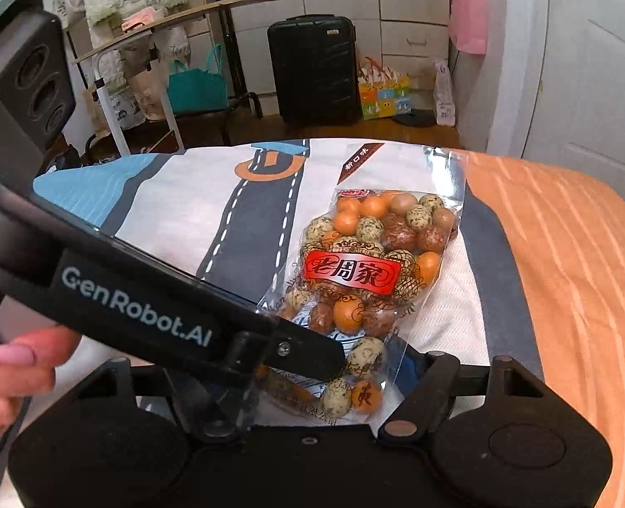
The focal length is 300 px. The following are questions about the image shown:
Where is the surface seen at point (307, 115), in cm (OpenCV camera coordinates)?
(-2.2, -64.6, 133.9)

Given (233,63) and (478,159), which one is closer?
(478,159)

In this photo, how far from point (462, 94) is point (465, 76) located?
0.103 m

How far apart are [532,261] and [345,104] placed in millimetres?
1314

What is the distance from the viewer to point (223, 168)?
318 millimetres

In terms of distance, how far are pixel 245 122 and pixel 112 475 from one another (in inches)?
66.43

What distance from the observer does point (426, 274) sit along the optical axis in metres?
0.147

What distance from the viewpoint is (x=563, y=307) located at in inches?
5.43

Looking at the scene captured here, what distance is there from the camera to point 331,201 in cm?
23.2

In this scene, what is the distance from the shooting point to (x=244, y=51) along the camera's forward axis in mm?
1274

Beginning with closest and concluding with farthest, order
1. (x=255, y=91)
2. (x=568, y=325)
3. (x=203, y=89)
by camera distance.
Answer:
(x=568, y=325) → (x=203, y=89) → (x=255, y=91)

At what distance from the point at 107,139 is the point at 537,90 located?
2.094m

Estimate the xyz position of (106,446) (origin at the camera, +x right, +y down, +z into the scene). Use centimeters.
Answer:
(-3.8, 3.5, 3.9)

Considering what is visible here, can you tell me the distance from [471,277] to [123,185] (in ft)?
1.258

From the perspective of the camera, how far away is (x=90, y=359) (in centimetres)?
16.3

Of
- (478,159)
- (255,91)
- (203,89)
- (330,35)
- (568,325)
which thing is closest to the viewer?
(568,325)

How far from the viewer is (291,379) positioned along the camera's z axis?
12.8 cm

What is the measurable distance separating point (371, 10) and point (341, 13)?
143mm

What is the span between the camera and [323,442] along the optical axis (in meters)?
0.052

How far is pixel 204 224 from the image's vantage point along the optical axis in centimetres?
24.5

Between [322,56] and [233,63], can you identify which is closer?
[322,56]

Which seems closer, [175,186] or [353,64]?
[175,186]

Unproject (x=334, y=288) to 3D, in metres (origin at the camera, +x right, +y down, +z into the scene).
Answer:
(0.011, 0.017, 0.152)
